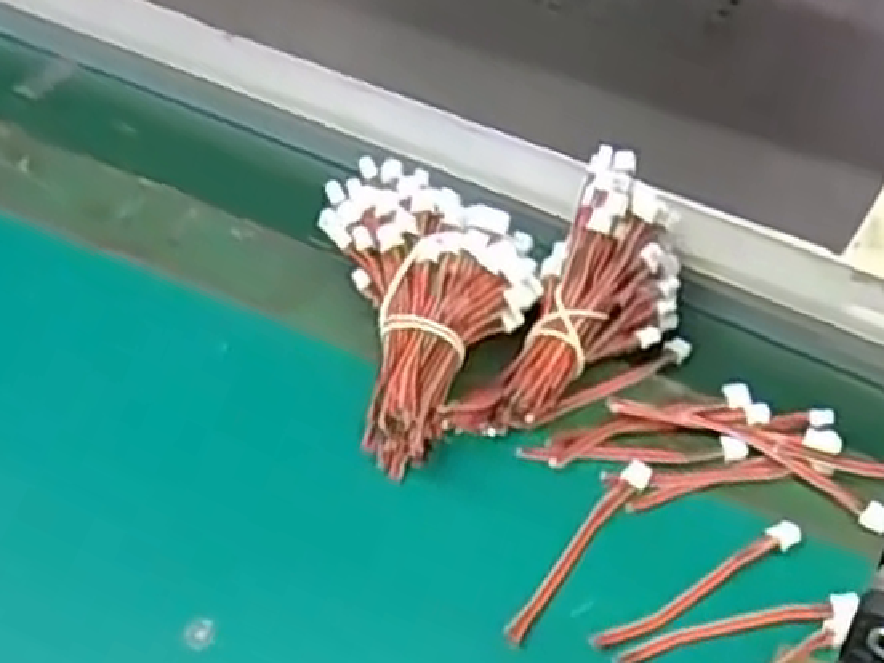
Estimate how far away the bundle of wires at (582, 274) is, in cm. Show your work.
Endpoints: (632, 150), (464, 432)
Actual span ≈ 11.4 cm
Apparent span = √((632 - 464)² + (432 - 150)²) = 328 px
Focal length ≈ 1210 px
Depth = focal length · actual span / apparent span = 1210 · 11.4 / 328 = 42.1 cm
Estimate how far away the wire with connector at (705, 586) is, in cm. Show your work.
Endpoints: (599, 648), (798, 527)
Actual span ≈ 7.0 cm
Apparent span = √((798 - 599)² + (648 - 527)²) = 233 px
Depth = focal length · actual span / apparent span = 1210 · 7.0 / 233 = 36.4 cm
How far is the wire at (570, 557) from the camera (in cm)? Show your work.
Endpoints: (644, 462), (506, 635)
Actual span ≈ 6.8 cm
Apparent span = √((644 - 506)² + (635 - 462)²) = 221 px
Depth = focal length · actual span / apparent span = 1210 · 6.8 / 221 = 37.2 cm
